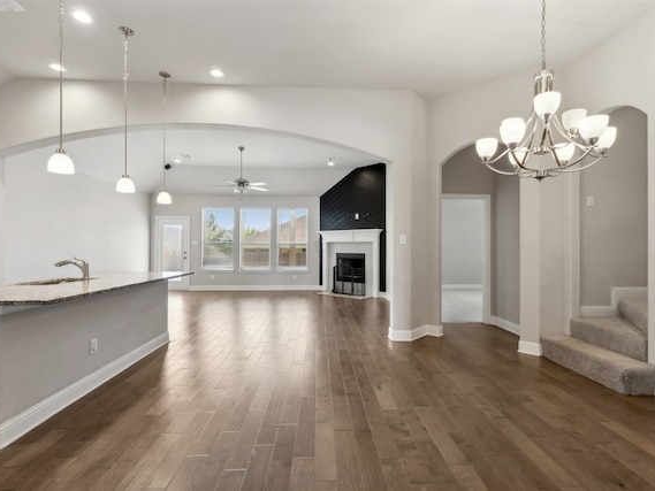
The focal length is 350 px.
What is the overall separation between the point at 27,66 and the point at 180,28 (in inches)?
87.2

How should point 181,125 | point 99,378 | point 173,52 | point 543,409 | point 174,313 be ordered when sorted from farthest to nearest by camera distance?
point 174,313 > point 181,125 > point 173,52 > point 99,378 > point 543,409

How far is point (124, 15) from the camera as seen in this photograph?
3.26 meters

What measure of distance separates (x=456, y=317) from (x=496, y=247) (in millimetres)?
1485

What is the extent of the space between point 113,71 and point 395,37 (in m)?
3.36

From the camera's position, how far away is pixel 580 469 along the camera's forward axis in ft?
6.47

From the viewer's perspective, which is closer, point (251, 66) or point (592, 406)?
point (592, 406)

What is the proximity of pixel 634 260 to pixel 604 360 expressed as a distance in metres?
1.63

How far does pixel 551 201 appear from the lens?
13.2ft

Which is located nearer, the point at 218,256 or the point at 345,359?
the point at 345,359

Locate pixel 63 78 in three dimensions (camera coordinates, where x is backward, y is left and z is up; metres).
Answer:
(-4.47, 3.30, 2.09)

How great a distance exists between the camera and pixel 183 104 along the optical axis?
464cm

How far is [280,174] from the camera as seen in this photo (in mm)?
9282

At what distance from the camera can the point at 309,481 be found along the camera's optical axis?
1902 millimetres

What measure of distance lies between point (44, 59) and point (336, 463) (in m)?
5.08

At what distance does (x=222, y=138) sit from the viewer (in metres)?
6.66

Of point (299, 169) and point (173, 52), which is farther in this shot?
point (299, 169)

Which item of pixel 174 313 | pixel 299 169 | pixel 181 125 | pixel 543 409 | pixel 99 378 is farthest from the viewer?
pixel 299 169

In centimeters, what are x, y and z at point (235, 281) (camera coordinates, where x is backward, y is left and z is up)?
(-1013, 263, -102)

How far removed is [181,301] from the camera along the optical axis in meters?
8.09

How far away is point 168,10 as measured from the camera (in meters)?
3.18

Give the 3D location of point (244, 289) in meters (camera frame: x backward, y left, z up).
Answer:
(-10.10, 2.36, -1.25)

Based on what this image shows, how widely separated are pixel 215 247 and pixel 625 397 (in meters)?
9.34
